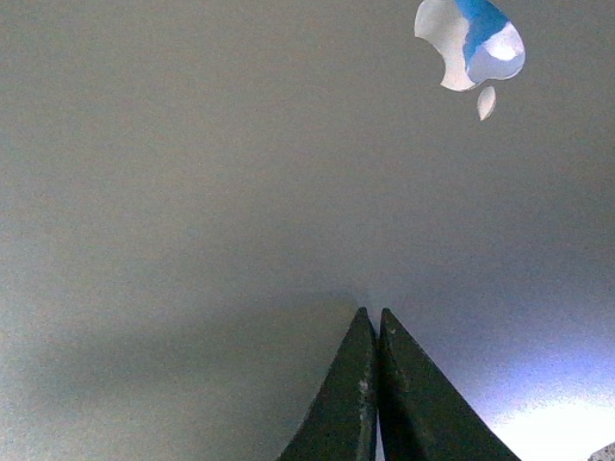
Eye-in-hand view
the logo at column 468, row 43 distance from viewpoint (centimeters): 11.0
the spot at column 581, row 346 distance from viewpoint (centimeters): 10.8
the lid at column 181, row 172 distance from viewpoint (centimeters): 9.8
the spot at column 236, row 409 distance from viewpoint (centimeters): 9.8
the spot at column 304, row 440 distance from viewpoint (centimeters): 6.4
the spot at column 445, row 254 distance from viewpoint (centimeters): 10.6
